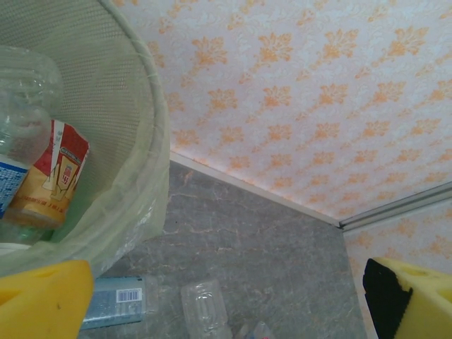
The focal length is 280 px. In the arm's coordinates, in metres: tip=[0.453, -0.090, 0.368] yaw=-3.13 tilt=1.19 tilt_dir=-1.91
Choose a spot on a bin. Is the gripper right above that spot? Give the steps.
Bin: pixel (120, 141)
Spot straight below the gripper: (32, 336)
Gap right in the picture ≈ -0.014 m, after correcting for the viewing angle (in raw pixels, the point is right of the landing spot)
Gap up in the picture ≈ 0.138 m
Picture right, in the arm's axes = (cos(yaw), sin(yaw)) = (cos(-3.13), sin(-3.13)) = (-1.000, -0.012)
Picture up, in the arm's axes = (-sin(yaw), cos(yaw)) = (0.012, -1.000)
Move = gap right * picture right + gap up * picture up = -0.014 * (-1.000, -0.012) + 0.138 * (0.012, -1.000) = (0.016, -0.138) m
New position = tip + move = (0.453, -0.090) + (0.016, -0.138) = (0.469, -0.228) m
Length of the move = sqrt(0.016^2 + (-0.138)^2) = 0.139 m
Lined up (within 0.02 m)? 0.139 >= 0.02, so no
